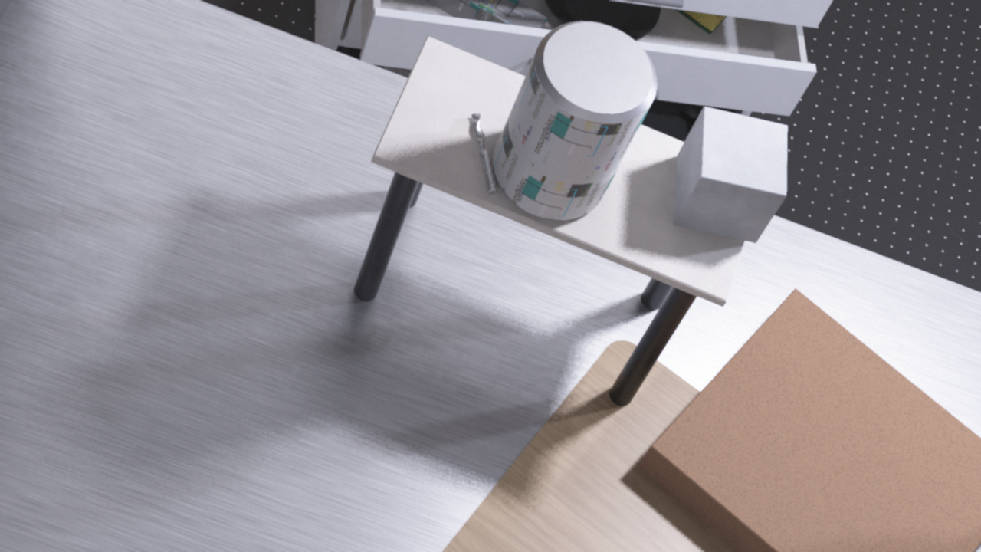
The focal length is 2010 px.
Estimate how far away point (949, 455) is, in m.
1.376
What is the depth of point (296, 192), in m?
1.398
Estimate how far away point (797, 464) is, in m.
1.343
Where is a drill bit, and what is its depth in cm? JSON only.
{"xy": [484, 156], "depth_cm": 124.3}
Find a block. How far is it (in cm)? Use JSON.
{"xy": [730, 175], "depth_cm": 121.9}
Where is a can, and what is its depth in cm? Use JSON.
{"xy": [573, 119], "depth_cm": 115.0}
